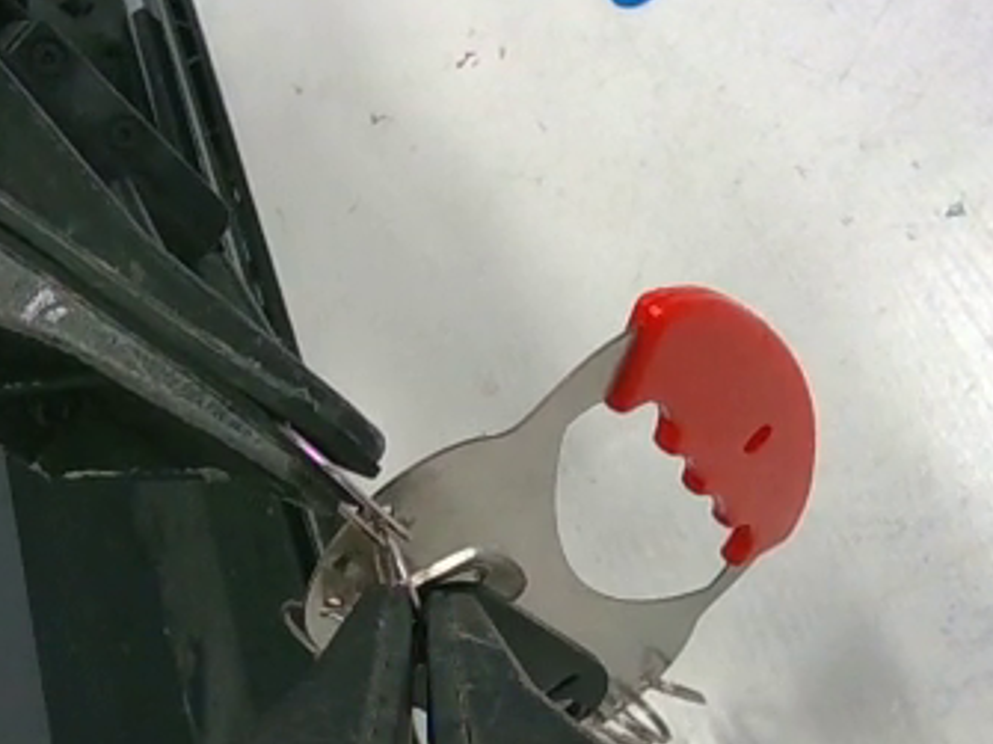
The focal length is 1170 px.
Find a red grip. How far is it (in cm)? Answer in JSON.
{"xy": [706, 360], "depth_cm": 18.7}
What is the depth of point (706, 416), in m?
0.193
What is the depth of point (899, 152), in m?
0.353
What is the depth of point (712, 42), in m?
0.397
